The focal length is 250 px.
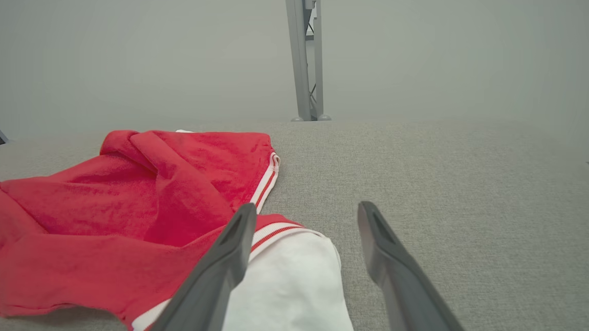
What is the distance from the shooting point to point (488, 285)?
16.7 cm

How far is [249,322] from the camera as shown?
0.471 ft

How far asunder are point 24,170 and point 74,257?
1.051 ft

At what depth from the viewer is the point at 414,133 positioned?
0.355m

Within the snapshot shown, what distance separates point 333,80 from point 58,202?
590 mm

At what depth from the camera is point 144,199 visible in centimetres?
23.8

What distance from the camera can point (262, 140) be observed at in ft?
1.002

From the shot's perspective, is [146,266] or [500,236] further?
[500,236]

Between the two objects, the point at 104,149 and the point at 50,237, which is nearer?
the point at 50,237

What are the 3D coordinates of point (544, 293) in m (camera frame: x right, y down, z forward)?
(0.176, 0.089, 0.158)

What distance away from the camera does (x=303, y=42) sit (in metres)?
0.616

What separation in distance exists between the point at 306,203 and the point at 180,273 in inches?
4.99

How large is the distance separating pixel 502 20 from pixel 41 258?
810mm

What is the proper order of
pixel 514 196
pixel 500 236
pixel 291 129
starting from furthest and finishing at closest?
1. pixel 291 129
2. pixel 514 196
3. pixel 500 236

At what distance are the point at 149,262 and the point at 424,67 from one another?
2.211ft

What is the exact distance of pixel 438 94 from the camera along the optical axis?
2.104ft

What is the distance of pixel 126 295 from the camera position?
6.04 inches

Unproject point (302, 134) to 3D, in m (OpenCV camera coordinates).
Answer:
(0.011, -0.046, 0.379)

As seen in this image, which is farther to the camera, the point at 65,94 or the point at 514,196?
the point at 65,94

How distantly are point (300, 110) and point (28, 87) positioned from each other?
76.7 centimetres

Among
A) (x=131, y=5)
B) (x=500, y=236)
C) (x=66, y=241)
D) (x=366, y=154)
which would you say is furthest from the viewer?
(x=131, y=5)

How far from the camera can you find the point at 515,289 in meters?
0.162

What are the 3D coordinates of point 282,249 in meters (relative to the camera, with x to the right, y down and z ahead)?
(-0.008, 0.053, 0.157)
